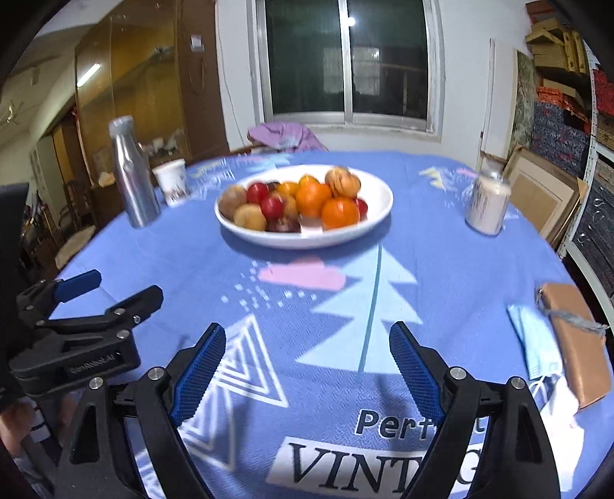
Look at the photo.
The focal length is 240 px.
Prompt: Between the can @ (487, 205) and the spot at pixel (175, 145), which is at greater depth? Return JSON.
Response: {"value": "spot at pixel (175, 145)"}

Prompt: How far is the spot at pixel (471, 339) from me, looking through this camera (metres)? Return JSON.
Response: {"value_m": 0.167}

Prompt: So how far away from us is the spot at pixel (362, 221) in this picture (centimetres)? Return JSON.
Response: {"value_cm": 30.9}

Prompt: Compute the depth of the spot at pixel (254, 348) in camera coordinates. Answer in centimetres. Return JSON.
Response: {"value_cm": 18.2}

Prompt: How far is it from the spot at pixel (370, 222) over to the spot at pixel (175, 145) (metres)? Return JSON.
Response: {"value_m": 1.580}

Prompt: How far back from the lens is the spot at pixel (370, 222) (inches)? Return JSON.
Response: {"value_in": 9.9}

